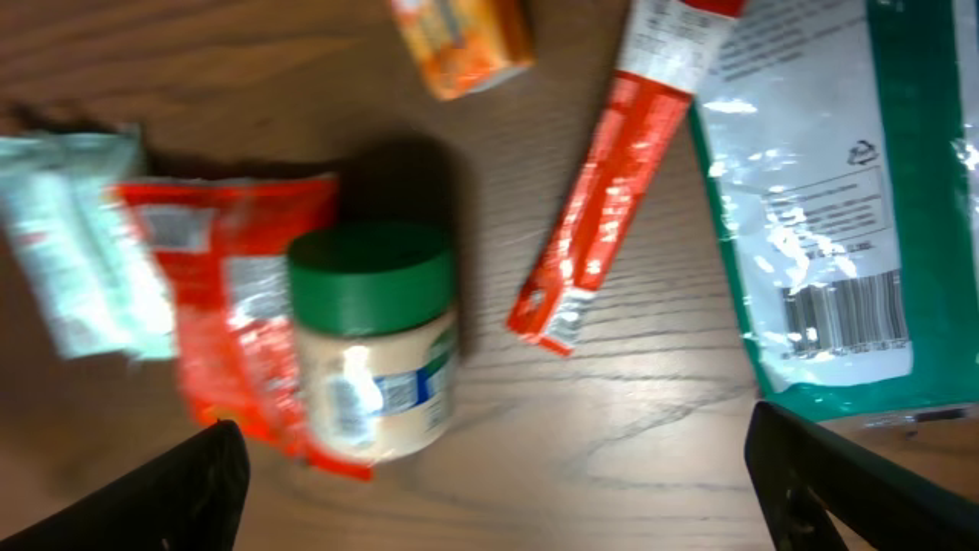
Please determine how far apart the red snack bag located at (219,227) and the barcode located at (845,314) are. 25.5cm
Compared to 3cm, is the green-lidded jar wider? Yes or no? yes
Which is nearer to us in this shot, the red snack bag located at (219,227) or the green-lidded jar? the green-lidded jar
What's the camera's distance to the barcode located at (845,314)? 18.1cm
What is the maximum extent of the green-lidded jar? 9.8cm
